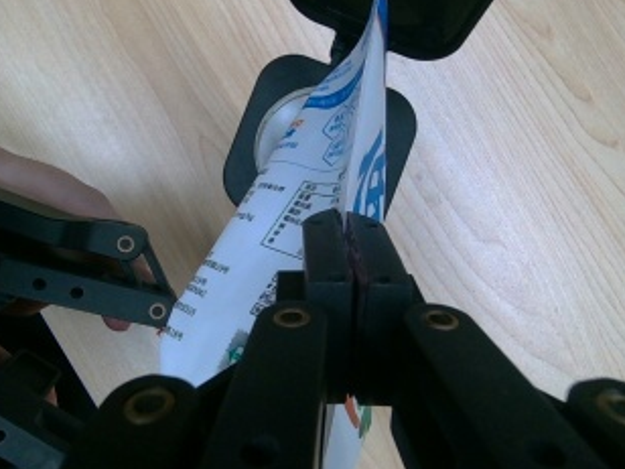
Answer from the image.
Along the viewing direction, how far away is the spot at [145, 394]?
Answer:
5.7 centimeters
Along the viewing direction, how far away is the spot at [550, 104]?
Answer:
27.9 centimeters
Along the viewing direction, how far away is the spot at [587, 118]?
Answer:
28.0 centimeters
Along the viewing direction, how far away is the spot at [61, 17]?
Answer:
26.6 centimeters
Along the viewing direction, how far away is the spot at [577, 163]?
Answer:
28.0 centimeters
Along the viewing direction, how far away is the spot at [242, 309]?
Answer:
12.7 centimeters
